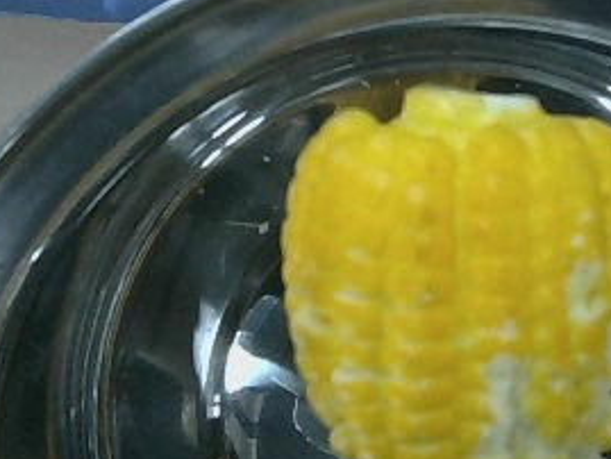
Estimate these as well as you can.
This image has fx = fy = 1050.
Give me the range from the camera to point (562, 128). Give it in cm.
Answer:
Around 13.8 cm.
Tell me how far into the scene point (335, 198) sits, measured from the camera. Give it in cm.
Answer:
The camera is 13.2 cm from point (335, 198).
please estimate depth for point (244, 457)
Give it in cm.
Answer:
Somewhere near 30.3 cm.
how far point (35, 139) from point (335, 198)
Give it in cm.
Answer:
I get 8.9 cm.
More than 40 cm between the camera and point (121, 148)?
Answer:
Nope.
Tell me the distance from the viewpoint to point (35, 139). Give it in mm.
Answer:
The depth is 201 mm.
